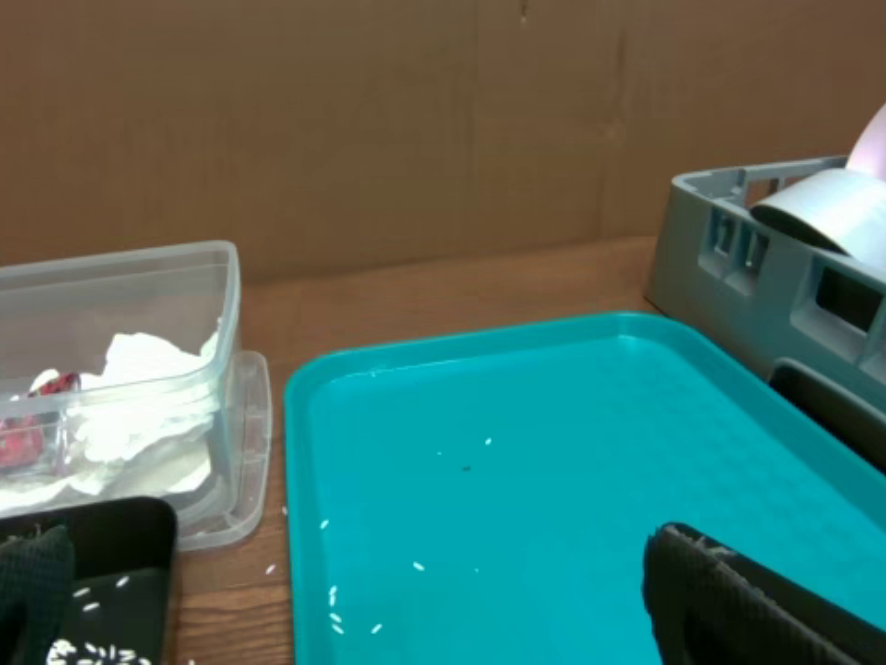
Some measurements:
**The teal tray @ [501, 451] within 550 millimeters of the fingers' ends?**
yes

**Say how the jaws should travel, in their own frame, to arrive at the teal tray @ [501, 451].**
right: 85 millimeters, down: 151 millimeters, forward: 225 millimeters

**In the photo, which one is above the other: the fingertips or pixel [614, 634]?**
the fingertips

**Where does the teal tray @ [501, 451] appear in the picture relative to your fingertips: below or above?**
above

